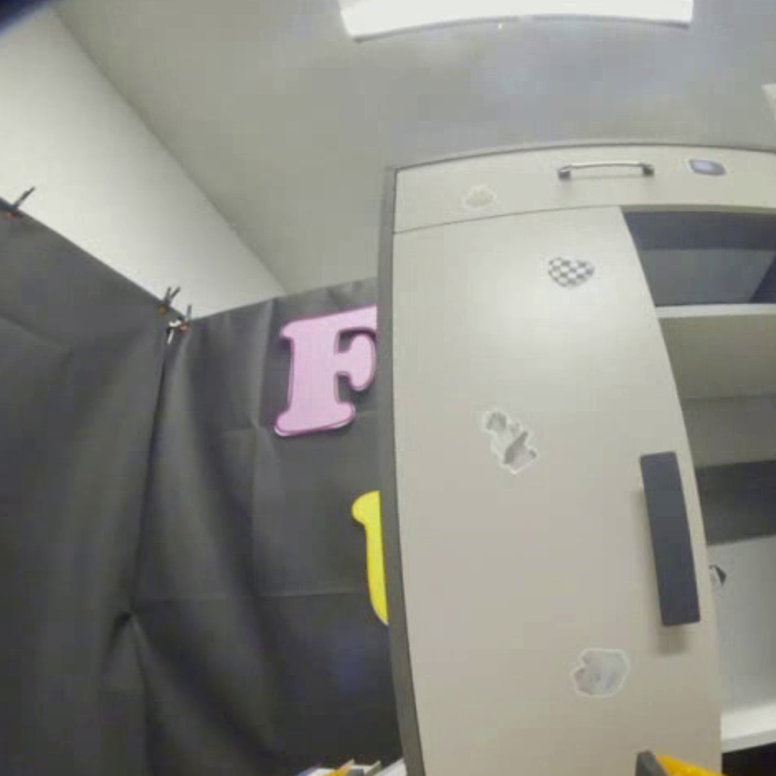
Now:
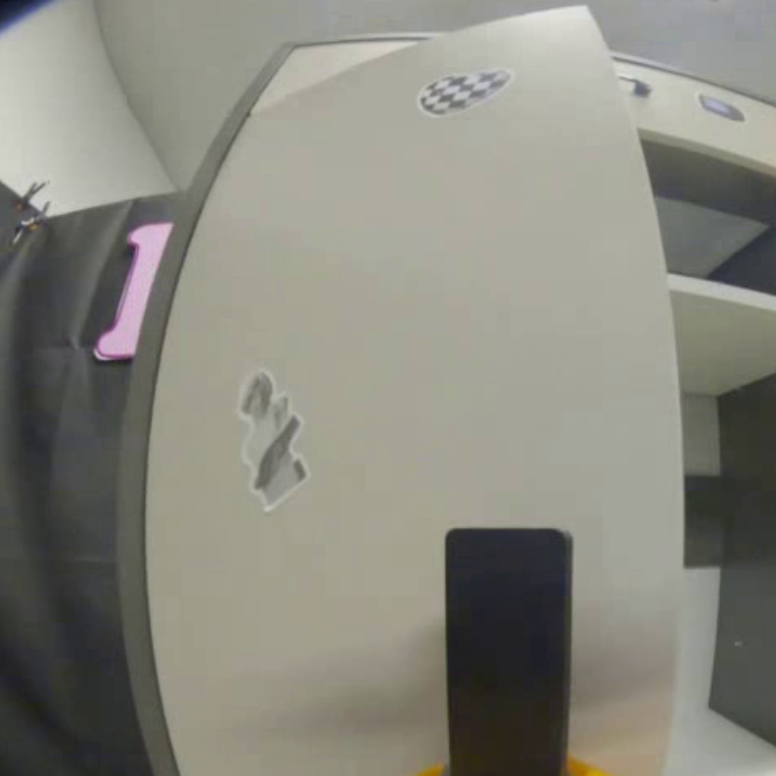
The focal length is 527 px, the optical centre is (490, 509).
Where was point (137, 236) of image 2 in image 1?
[289, 332]
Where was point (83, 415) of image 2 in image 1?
[273, 481]
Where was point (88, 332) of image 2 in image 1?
[265, 414]
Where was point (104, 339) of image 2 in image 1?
[282, 418]
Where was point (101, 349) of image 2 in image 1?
[282, 427]
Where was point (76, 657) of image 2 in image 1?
[281, 677]
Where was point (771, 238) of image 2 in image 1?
out of view
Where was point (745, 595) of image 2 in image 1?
out of view
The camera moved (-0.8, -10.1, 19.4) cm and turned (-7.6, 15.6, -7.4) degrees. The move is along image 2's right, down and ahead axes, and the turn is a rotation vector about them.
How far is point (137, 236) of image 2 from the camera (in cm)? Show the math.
Match in image 1: (289, 332)
Lens distortion: too large to triangulate
Estimated depth ≈ 76.3 cm
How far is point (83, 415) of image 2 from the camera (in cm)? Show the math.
Match in image 1: (273, 481)
Lens distortion: too large to triangulate
Estimated depth ≈ 73.7 cm
